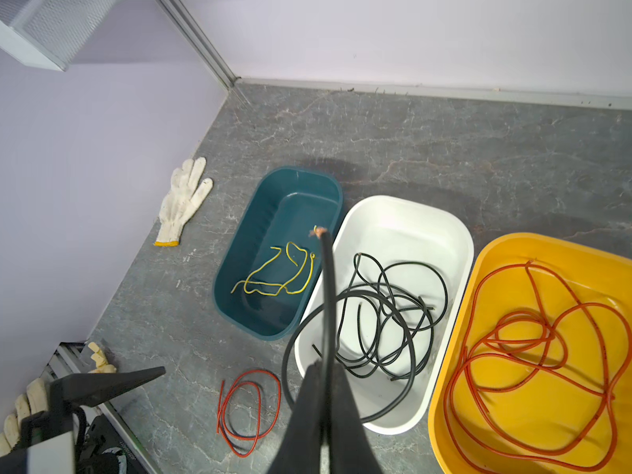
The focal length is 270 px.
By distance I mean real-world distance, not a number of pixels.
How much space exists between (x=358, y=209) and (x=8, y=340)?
71.3cm

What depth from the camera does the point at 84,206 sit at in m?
0.562

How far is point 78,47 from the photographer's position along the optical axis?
379 millimetres

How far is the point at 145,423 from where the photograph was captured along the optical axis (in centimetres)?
47.1

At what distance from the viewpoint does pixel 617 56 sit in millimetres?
321

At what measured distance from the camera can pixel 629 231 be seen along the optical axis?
29.6cm

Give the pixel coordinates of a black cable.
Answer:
(326, 295)

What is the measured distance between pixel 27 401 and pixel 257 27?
2.885 ft

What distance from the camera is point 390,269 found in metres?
0.386

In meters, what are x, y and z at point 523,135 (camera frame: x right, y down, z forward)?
(0.305, -0.140, 0.376)

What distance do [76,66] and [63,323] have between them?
1.615ft

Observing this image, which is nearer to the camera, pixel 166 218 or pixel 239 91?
pixel 166 218

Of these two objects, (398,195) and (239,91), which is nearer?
(398,195)

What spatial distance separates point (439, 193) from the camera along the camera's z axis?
39.7cm

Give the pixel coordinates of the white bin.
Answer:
[403, 204]

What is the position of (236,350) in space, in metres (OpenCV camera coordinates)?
(-0.130, 0.174, 0.448)

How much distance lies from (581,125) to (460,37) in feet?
0.676

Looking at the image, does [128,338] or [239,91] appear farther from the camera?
[239,91]

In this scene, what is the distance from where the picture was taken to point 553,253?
27.9 cm
